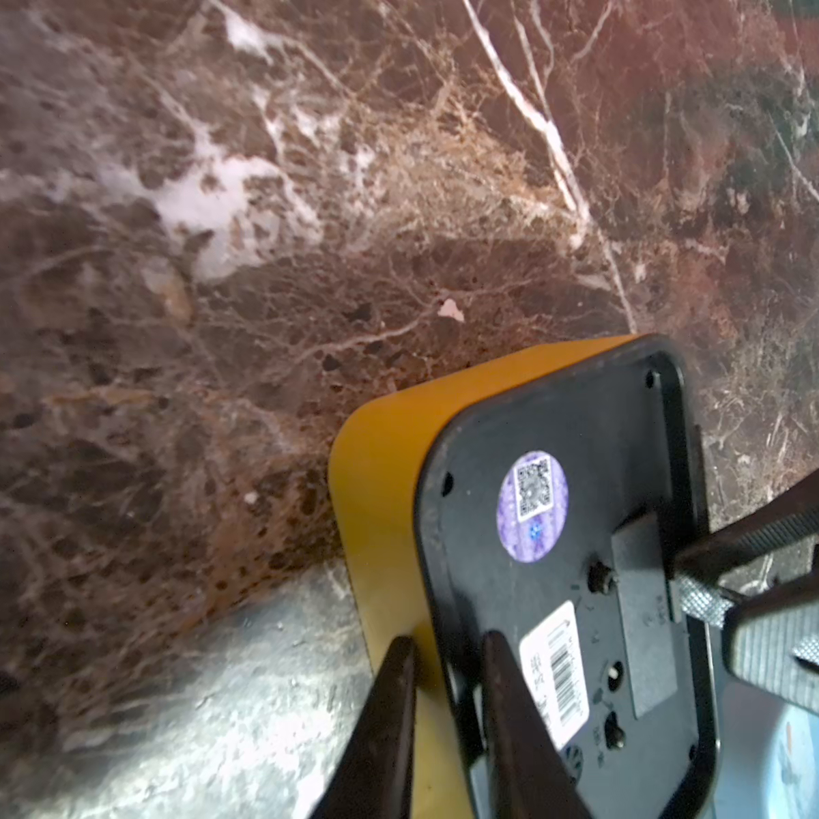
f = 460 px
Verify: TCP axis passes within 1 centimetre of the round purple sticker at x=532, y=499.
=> no
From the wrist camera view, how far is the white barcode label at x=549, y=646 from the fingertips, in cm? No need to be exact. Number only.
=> 3
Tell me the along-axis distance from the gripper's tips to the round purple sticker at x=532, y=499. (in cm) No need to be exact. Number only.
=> 2
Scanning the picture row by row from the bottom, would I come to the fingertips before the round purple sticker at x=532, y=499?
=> yes
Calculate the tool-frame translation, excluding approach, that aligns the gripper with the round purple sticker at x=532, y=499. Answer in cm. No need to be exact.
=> right: 2, up: 2
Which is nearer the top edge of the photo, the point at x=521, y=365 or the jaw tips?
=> the point at x=521, y=365
